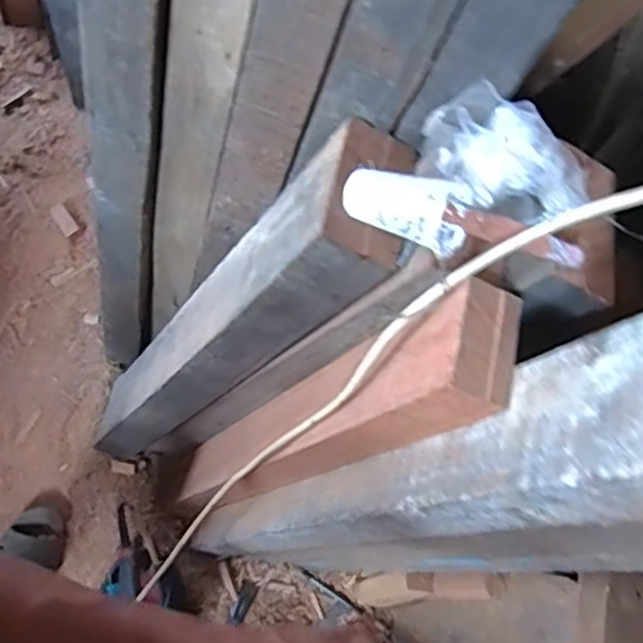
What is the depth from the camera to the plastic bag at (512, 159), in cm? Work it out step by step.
Edges: (428, 114), (587, 201)
Actual span across the view ≈ 15.4 cm
Span in pixels = sqrt((587 - 428)^2 + (201 - 114)^2) = 181 px
Focal length ≈ 690 px
Distance from the camera = focal length * actual span / span in pixels = 690 * 15.4 / 181 = 58.7 cm
